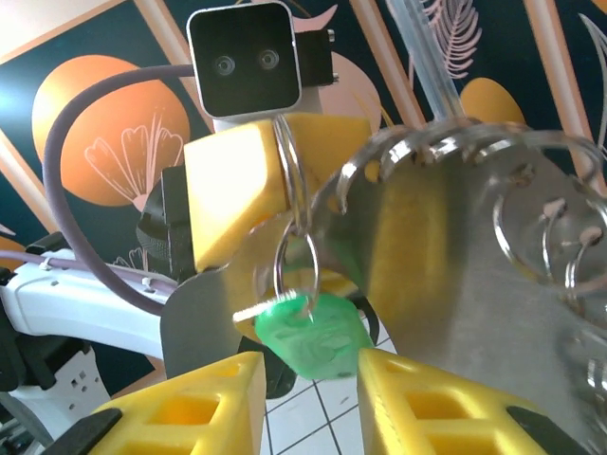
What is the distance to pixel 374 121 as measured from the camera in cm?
75.8

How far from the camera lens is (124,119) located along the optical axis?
665mm

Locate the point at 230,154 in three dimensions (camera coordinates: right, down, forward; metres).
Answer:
(-0.016, -0.017, 0.082)

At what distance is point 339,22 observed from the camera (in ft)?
2.310

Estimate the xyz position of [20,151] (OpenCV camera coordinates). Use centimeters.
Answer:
(-49.0, -13.9, 64.3)

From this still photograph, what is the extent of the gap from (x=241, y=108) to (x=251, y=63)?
0.018 m

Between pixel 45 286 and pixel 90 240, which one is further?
pixel 90 240

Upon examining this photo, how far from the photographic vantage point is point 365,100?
2.448 feet

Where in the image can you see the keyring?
(313, 336)

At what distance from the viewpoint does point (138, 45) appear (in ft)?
2.115

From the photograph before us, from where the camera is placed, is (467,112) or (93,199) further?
(467,112)

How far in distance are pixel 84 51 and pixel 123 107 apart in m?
0.105

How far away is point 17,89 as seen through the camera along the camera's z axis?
622 millimetres

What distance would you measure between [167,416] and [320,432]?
0.561 meters

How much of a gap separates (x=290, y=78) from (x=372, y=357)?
12.1cm

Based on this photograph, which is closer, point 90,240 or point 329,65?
point 329,65

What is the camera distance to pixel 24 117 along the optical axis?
2.075 ft

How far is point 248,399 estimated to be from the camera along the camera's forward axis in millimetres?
72
